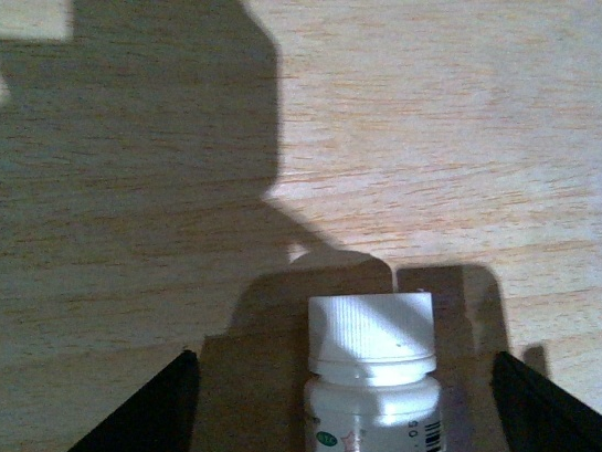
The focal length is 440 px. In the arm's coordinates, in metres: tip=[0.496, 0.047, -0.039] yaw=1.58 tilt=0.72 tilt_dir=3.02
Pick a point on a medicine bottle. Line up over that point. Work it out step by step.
Medicine bottle: at (373, 432)
Spot straight below the gripper: (342, 369)
Gap right in the picture ≈ 0.002 m
Gap up in the picture ≈ -0.011 m
Picture right, in the arm's axes = (cos(yaw), sin(yaw)) = (cos(1.58), sin(1.58)) = (-0.009, 1.000)
Picture up, in the arm's axes = (-sin(yaw), cos(yaw)) = (-1.000, -0.009)
Move = gap right · picture right + gap up · picture up = 0.002 · (-0.009, 1.000) + (-0.011) · (-1.000, -0.009) = (0.011, 0.002) m
Target = tip + move = (0.496, 0.047) + (0.011, 0.002) = (0.507, 0.049) m
Length of the move = √(0.011² + 0.002²) = 0.011 m
Lined up before the move (within 0.02 m)? 0.011 < 0.02, so yes
